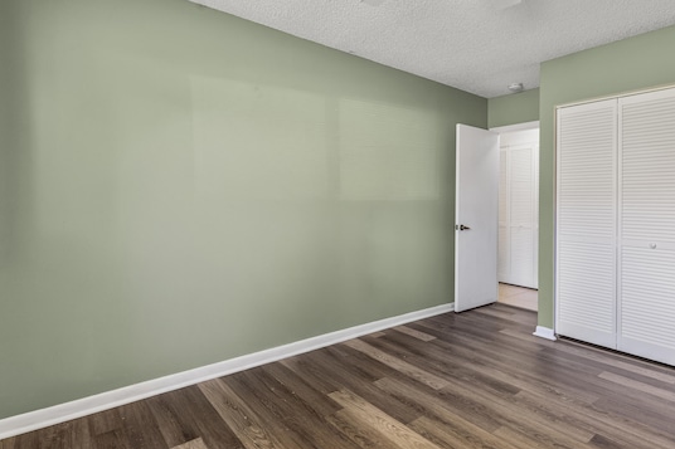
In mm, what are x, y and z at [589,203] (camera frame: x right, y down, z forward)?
(2180, -187, 3100)

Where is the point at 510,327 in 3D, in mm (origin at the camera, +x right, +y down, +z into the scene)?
(1717, 1015, 3647)

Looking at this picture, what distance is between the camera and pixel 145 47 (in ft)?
7.81

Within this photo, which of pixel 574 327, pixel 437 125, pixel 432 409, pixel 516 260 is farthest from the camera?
pixel 516 260

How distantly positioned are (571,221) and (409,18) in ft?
7.35

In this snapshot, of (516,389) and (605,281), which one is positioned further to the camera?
(605,281)

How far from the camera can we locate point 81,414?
227 cm

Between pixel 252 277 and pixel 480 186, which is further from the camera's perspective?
pixel 480 186

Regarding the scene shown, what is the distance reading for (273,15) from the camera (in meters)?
2.64

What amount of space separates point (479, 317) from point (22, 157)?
3.99 metres

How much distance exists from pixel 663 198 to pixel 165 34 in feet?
12.3

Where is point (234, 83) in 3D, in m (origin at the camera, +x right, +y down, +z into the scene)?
(-0.74, -1.03, 2.70)

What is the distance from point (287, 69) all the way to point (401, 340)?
2513mm

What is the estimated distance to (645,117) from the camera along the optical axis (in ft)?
9.02

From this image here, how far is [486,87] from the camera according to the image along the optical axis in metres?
4.14

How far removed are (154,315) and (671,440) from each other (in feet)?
9.96

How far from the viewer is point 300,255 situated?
3102 millimetres

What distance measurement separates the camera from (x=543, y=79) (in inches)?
132

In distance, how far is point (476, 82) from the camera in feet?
13.0

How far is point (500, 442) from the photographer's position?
1.95 metres

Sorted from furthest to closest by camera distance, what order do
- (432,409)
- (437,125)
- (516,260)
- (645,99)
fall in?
(516,260) > (437,125) > (645,99) > (432,409)

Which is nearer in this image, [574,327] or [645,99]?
[645,99]

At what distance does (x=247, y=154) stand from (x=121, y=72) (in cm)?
91
